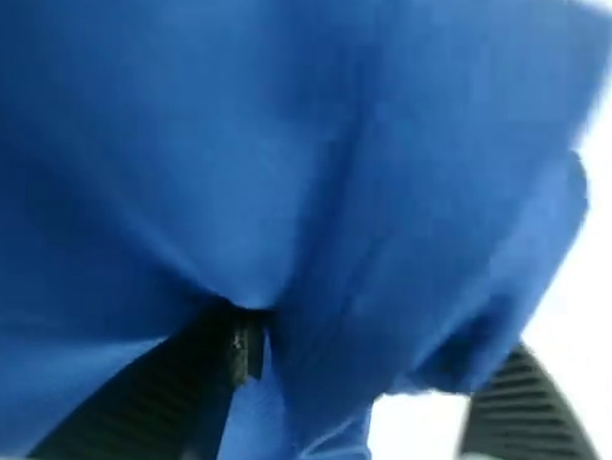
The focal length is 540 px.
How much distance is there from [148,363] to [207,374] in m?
0.011

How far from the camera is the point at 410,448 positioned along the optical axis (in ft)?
0.609

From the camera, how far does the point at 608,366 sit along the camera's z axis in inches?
5.43

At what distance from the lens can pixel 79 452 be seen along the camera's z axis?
0.080 metres

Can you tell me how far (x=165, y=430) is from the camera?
3.42 inches

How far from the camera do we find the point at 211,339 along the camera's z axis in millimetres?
111

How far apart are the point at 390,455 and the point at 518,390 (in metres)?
0.109

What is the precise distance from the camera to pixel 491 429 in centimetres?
8.6

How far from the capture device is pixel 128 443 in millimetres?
83

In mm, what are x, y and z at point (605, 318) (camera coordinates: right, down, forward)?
(65, 19, 122)

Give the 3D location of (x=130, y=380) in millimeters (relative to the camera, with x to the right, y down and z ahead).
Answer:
(-31, 27, 96)

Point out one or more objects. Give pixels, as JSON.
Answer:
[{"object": "blue shirt", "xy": [194, 128]}]

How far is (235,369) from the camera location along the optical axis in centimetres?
11.6
